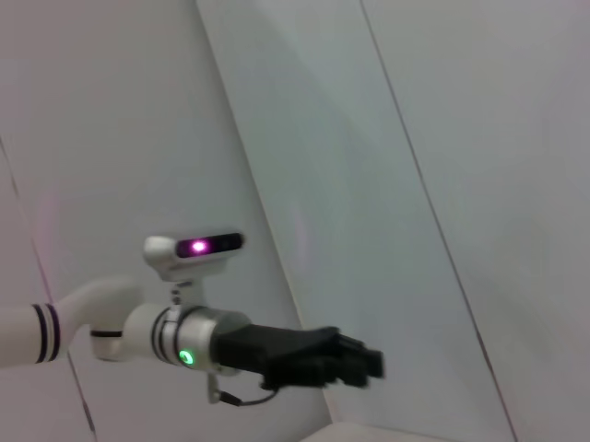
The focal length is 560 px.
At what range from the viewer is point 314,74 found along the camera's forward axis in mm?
802

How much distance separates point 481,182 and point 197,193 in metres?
0.48

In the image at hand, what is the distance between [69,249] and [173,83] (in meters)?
0.32

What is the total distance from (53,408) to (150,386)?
0.437ft

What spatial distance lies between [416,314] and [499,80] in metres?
0.32

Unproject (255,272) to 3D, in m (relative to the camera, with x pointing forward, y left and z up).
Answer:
(0.956, 0.078, -0.085)

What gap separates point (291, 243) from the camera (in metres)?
0.92

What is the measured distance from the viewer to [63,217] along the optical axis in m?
0.82

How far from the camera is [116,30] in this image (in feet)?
2.95

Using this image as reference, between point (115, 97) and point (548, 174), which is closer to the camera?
point (548, 174)

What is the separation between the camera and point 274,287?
3.177ft

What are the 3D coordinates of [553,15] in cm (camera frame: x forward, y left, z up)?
(52.8, -23.6, 19.5)

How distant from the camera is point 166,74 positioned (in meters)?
0.93

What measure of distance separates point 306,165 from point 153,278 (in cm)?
29.6

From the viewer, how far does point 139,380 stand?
828mm

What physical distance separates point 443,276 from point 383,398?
0.793ft

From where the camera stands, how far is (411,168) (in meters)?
0.70

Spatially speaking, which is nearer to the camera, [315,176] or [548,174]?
[548,174]

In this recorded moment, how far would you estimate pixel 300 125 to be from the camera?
847 mm

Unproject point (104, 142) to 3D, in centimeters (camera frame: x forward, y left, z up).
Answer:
(86.4, 30.2, 12.3)
